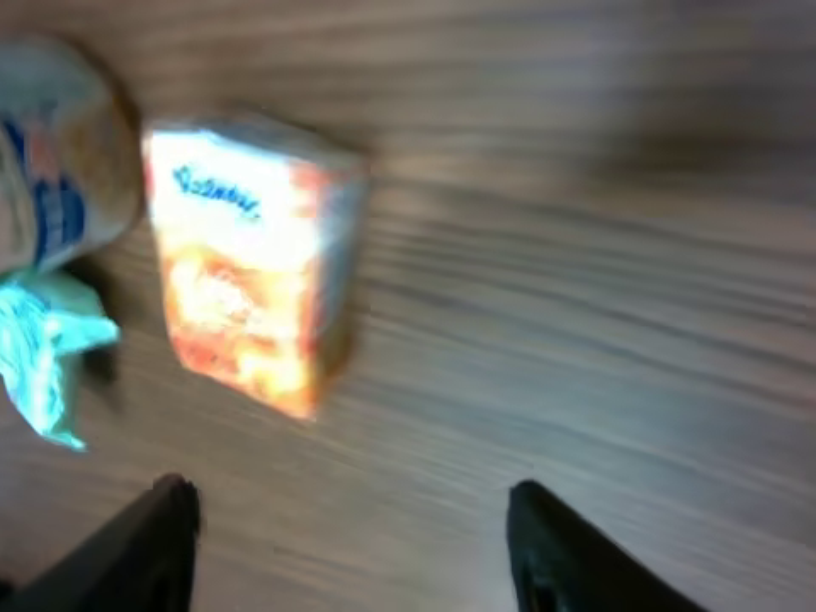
Q1. If a loop walks image rows from top to bottom, which of the teal packet at pixel (28, 328) or the orange packet at pixel (255, 187) does it hit first? Answer in JSON.
A1. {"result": "the orange packet"}

Q2. Someone sees this photo reflected in a mirror. Which half, left or right, should they look at to find the orange packet at pixel (255, 187)? Answer in JSON.
A2. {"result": "right"}

Q3. For the orange packet at pixel (255, 187) and the teal packet at pixel (28, 328) to be equally far from the camera by moving only the orange packet at pixel (255, 187), should the orange packet at pixel (255, 187) go away from the camera or toward the camera? Answer in JSON.
A3. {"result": "away from the camera"}

Q4. Which half of the photo should I crop off to keep the teal packet at pixel (28, 328), right or left? Answer in JSON.
A4. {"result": "right"}

Q5. Were the orange packet at pixel (255, 187) exchanged with an item placed at the very middle of the picture, in which direction, right or left, would the item be carried? Answer in JSON.
A5. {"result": "left"}

Q6. Would you disagree or agree that, from the camera's view, the teal packet at pixel (28, 328) is not on the gripper's right? Answer in JSON.
A6. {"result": "agree"}

